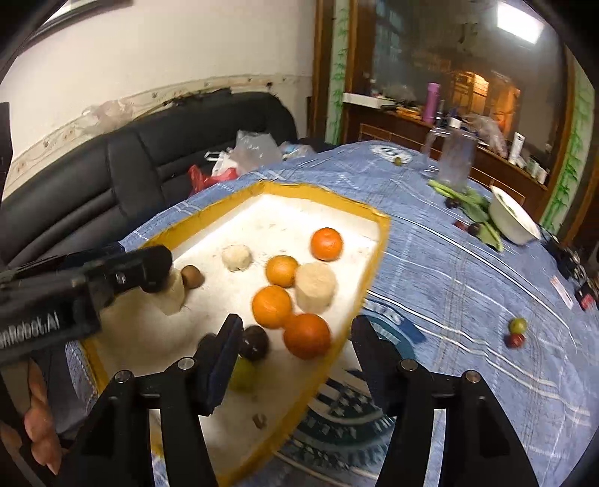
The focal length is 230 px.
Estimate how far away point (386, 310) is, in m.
0.203
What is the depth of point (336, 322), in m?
0.191
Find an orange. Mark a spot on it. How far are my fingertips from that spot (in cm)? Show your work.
Where the fingertips would meet: pixel (297, 321), depth: about 12.9 cm
Orange: pixel (307, 336), depth: about 14.9 cm
Ahead = object depth - fingertip depth = 14.9 - 12.9 = 2.0 cm
Right of the fingertips: about 0.7 cm
Down from the fingertips: about 1.6 cm
Distance = sqrt(ahead^2 + right^2 + down^2) = sqrt(2.0^2 + 0.7^2 + 1.6^2) = 2.7 cm
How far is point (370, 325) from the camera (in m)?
0.102
